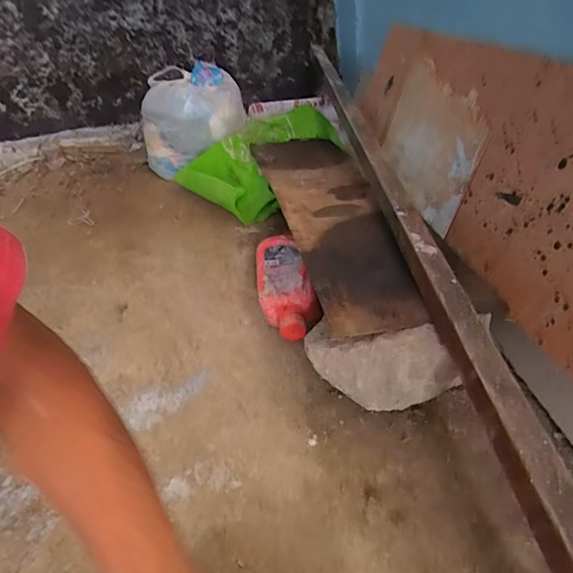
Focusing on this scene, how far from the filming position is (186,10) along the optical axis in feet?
4.492

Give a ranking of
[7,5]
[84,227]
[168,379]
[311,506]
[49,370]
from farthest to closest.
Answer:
[7,5], [84,227], [168,379], [311,506], [49,370]

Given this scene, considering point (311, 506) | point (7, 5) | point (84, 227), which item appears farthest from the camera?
point (7, 5)

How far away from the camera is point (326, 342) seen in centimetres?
53.6

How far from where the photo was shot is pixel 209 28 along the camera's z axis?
4.610 feet

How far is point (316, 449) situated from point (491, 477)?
0.195 m

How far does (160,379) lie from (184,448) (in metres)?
0.129

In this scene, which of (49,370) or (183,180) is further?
(183,180)

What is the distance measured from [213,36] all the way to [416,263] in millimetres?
1235

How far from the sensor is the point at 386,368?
48.4cm

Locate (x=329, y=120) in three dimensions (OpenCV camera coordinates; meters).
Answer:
(0.125, -0.483, 1.269)

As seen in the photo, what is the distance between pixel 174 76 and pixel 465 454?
1.127 meters

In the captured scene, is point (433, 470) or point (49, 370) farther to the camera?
point (433, 470)

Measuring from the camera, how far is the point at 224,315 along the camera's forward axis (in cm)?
74.6

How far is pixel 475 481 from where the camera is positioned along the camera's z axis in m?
0.475

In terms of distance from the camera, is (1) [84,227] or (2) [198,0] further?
(2) [198,0]

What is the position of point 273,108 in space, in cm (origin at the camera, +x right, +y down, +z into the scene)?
(-4.0, -54.8, 134.3)

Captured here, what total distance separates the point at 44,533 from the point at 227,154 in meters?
0.855

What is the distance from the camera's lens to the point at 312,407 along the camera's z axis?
57.7cm

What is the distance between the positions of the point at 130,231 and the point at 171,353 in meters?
0.433

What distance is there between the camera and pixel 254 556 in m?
0.434

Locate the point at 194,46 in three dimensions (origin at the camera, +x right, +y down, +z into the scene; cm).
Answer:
(-30.0, -78.2, 142.2)

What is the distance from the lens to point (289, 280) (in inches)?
27.52
